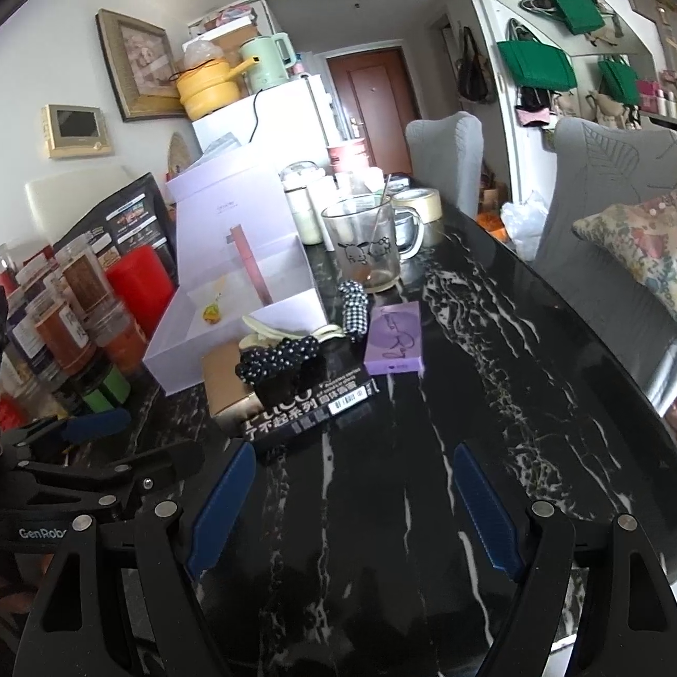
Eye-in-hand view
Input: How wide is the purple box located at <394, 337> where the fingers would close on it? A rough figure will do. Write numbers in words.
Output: Fifty millimetres.
